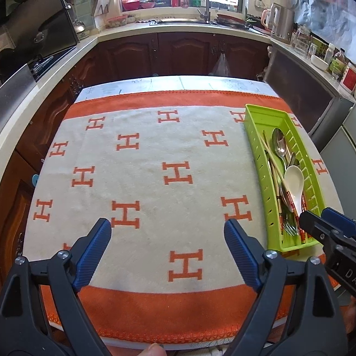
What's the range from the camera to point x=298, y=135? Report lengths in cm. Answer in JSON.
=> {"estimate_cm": 28.5}
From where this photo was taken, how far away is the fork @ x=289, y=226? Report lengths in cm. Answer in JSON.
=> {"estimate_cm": 22.9}
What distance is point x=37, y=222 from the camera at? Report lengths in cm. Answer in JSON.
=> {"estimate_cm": 22.5}
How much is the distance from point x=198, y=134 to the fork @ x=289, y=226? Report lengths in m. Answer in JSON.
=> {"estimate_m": 0.245}
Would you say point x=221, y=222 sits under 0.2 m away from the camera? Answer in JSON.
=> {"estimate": false}
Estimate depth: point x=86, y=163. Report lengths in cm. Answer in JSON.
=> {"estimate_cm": 29.2}
